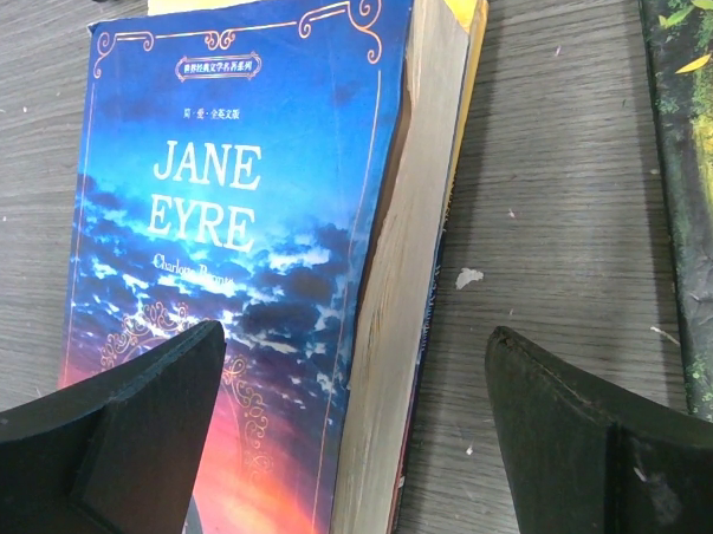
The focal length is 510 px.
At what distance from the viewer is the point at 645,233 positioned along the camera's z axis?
0.515 ft

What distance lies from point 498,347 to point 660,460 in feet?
0.242

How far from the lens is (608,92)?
16.2 cm

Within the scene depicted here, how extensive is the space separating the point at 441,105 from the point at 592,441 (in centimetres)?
8.8

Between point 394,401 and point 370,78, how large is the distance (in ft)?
0.287

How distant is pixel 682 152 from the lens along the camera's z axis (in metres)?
0.139

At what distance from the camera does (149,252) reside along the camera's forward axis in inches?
7.10

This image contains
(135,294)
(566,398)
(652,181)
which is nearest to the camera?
(566,398)

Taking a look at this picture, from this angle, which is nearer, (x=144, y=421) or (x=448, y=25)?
(x=144, y=421)

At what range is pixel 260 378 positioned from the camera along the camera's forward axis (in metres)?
0.151

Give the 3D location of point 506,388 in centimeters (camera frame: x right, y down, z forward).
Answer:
(3.8, 3.1, 12.8)

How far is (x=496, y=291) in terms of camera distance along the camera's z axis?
18.0cm

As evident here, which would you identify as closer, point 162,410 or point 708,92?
point 162,410

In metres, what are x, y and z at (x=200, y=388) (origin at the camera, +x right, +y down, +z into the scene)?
(-0.040, 0.031, 0.130)

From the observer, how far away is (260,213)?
0.498ft

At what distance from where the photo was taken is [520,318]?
0.575 feet

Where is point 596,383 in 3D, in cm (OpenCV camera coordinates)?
(4.7, 2.3, 9.8)

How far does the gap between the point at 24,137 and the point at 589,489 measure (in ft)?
1.213

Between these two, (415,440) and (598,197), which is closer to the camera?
(598,197)

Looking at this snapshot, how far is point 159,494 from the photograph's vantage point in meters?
0.104

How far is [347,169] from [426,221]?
25 millimetres

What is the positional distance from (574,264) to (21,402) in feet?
1.122

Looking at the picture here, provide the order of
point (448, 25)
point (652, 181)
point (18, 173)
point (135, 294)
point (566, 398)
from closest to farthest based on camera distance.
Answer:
point (566, 398) < point (448, 25) < point (652, 181) < point (135, 294) < point (18, 173)
